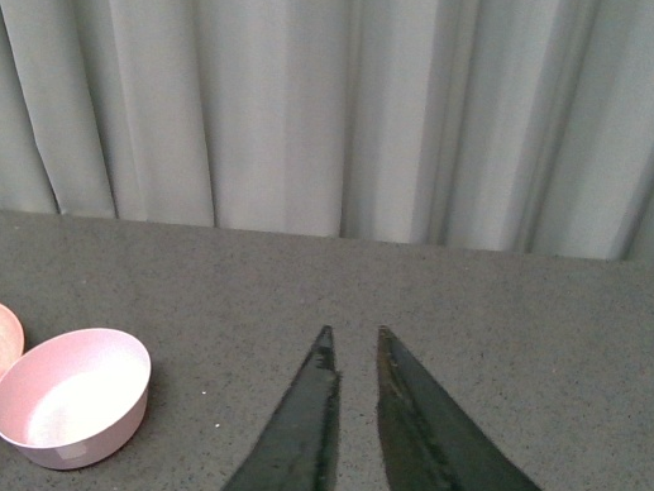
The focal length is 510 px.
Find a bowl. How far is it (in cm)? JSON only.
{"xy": [68, 403], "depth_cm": 43.2}
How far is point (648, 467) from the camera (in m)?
0.392
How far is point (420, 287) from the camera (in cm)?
58.7
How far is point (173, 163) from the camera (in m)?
0.647
